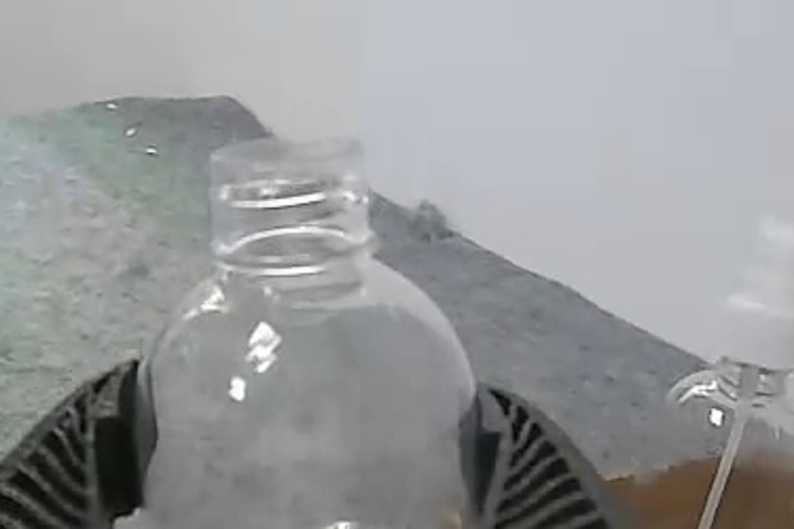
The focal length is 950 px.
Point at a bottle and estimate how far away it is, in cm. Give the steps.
Position in the image: (310, 392)
Endpoints: (156, 428), (473, 423)
Apparent size = sqrt((473 - 156)^2 + (428 - 423)^2) = 317 px
Real size: about 4.0 cm
Depth = focal length * real size / apparent size = 950 * 4.0 / 317 = 12.0 cm
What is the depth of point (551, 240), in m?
0.62
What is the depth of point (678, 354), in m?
0.58
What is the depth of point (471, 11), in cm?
64.0
